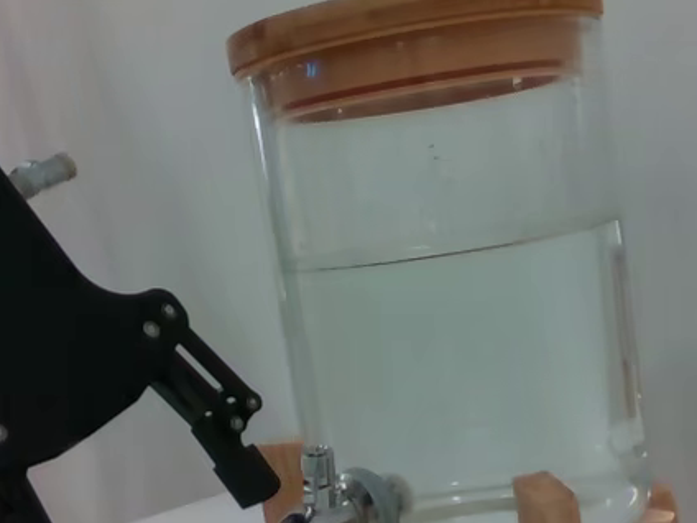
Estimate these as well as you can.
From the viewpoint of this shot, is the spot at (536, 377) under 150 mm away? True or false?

False.

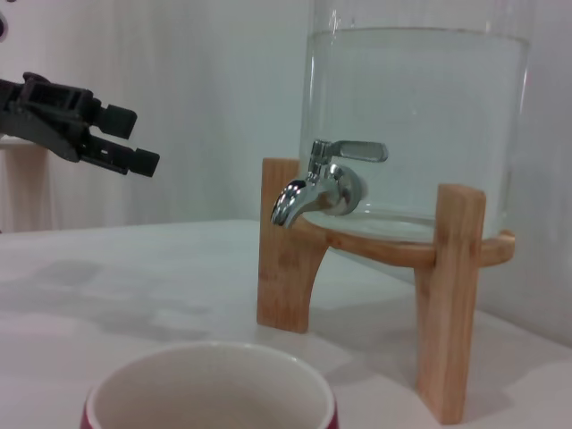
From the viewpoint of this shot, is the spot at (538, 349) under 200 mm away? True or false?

False.

